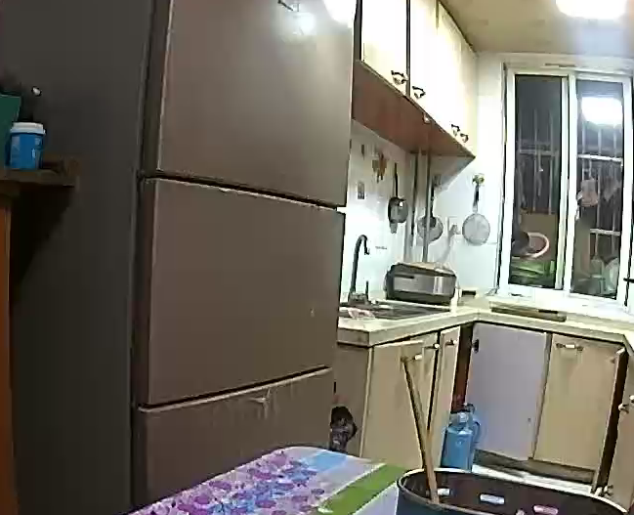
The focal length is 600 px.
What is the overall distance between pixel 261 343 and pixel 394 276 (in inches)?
86.94

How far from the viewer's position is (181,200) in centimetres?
89.3

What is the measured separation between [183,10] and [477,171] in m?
2.827

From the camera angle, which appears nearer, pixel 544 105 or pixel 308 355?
pixel 308 355

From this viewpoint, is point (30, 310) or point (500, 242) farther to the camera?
point (500, 242)

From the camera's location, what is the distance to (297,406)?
118.7 cm

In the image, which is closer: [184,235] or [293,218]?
[184,235]

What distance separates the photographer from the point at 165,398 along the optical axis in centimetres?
88.0

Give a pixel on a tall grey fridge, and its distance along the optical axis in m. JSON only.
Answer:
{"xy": [235, 212], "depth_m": 1.002}

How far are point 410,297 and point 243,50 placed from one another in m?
2.337

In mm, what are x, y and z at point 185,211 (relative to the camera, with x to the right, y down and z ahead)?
(-197, -73, 901)

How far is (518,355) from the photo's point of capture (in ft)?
9.407

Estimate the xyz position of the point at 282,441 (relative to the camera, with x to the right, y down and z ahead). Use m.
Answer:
(-0.065, 0.358, 1.139)

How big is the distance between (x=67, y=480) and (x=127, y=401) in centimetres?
24.4

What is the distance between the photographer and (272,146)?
3.519 feet

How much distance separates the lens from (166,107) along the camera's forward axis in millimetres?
859

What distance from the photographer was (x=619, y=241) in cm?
320.8

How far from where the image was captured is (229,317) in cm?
99.7
